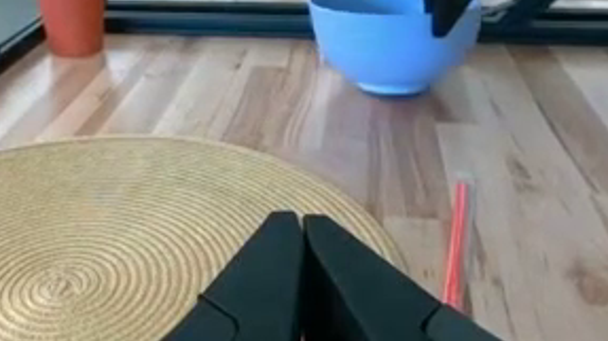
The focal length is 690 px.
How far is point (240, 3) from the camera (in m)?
0.828
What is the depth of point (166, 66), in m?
0.691
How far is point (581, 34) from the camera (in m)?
0.707
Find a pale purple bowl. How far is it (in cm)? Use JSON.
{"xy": [384, 34], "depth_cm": 54.8}
